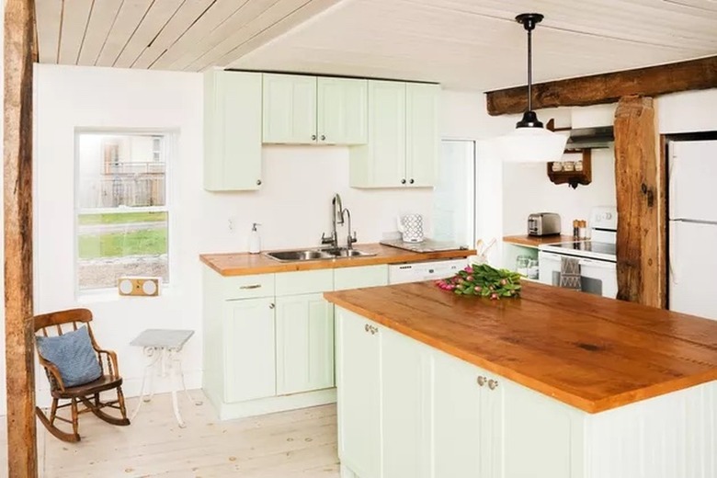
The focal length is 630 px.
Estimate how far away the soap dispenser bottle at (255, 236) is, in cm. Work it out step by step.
Opposite edges: (254, 222), (254, 253)
Physical size ≈ 22.7 cm
Apparent size = 253 - 222 = 31 px
Depth = focal length × physical size / apparent size = 630 × 22.7 / 31 = 461.3 cm
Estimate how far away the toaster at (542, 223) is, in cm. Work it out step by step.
Opposite edges: (527, 224), (561, 224)
Physical size ≈ 31.5 cm
Apparent size = 561 - 527 = 34 px
Depth = focal length × physical size / apparent size = 630 × 31.5 / 34 = 583.7 cm
